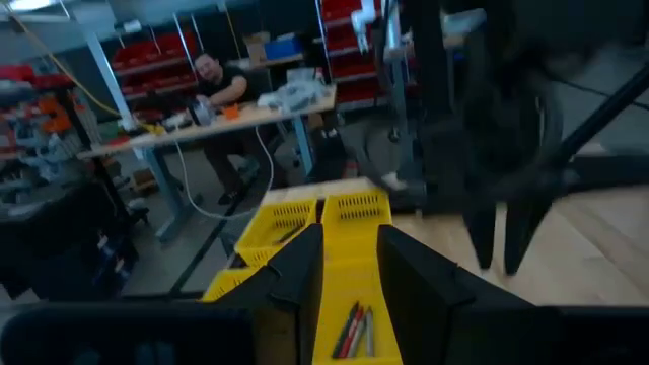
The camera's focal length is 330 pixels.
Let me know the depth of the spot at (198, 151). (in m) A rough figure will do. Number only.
4.31
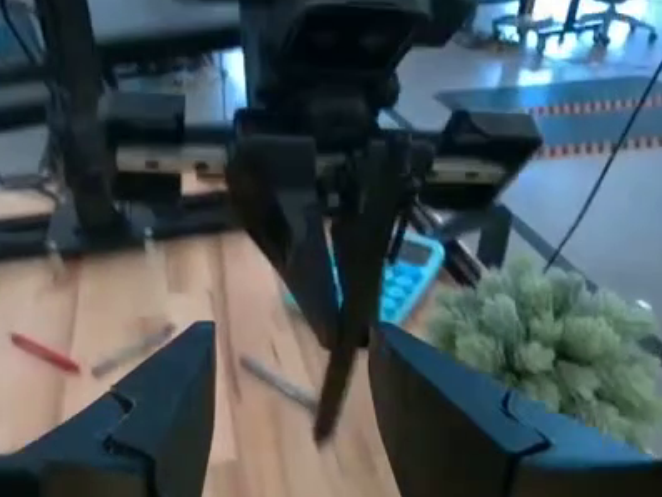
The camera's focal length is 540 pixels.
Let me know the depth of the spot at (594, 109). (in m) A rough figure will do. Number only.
3.29
